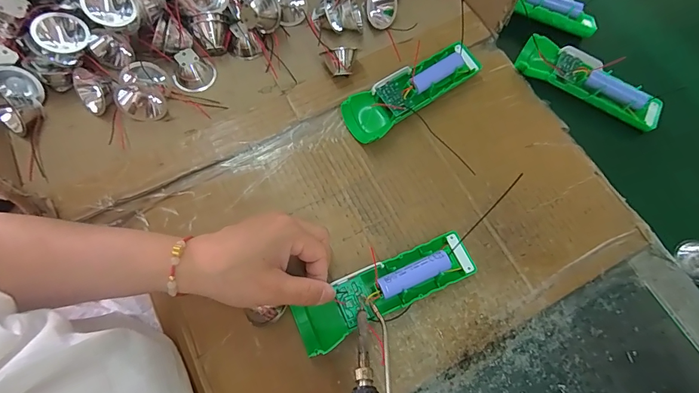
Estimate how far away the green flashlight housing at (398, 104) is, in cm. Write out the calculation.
Endpoints: (345, 125), (475, 58)
Real size ≈ 15.8 cm
Size in pixels = √((475 − 345)² + (125 − 58)²) = 146 px
Focal length ≈ 380 px
Depth = focal length × real size / size in pixels = 380 × 15.8 / 146 = 41.1 cm
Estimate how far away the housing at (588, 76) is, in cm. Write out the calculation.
Endpoints: (522, 48), (661, 114)
Real size ≈ 17.3 cm
Size in pixels = √((661 − 522)² + (114 − 48)²) = 154 px
Depth = focal length × real size / size in pixels = 380 × 17.3 / 154 = 42.7 cm
